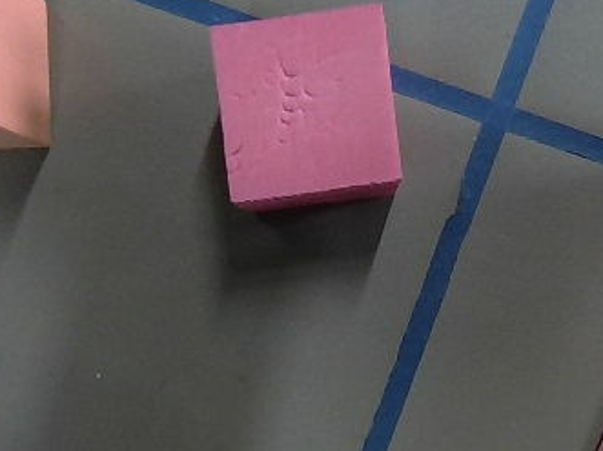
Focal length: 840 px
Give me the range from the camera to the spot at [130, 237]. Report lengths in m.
0.353
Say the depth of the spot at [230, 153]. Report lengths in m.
0.294
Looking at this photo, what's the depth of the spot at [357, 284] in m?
0.345
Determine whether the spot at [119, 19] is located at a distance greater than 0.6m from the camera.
no
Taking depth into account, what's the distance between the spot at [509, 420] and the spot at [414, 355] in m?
0.047
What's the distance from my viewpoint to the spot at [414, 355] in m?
0.341
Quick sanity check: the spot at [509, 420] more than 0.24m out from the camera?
yes
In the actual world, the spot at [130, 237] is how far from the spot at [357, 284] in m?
0.097
